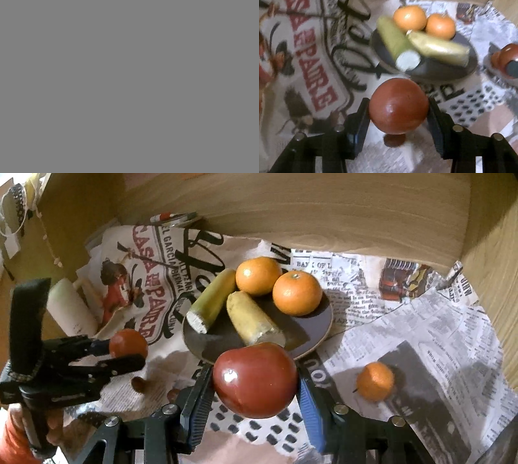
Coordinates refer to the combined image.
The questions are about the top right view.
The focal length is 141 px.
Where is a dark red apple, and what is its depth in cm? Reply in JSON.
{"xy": [398, 105], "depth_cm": 9.1}
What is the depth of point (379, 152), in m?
0.14
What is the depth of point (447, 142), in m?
0.07
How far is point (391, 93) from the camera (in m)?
0.10
